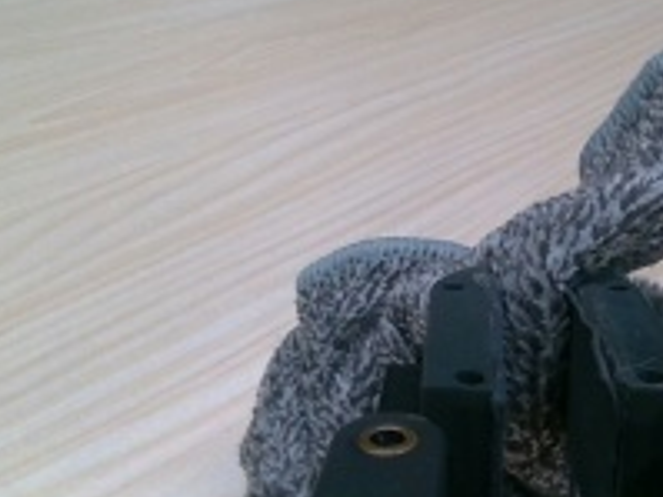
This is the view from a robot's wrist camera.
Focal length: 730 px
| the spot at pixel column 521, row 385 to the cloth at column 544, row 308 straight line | 13 millimetres |
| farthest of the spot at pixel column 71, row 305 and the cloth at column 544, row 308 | the spot at pixel column 71, row 305 |
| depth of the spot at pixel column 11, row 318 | 247 millimetres |
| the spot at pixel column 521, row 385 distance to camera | 112 millimetres |
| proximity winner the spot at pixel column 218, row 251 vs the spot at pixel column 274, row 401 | the spot at pixel column 274, row 401 |
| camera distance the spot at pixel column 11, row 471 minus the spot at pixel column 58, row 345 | -33 millimetres |
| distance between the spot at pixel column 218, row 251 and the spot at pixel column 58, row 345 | 60 millimetres |
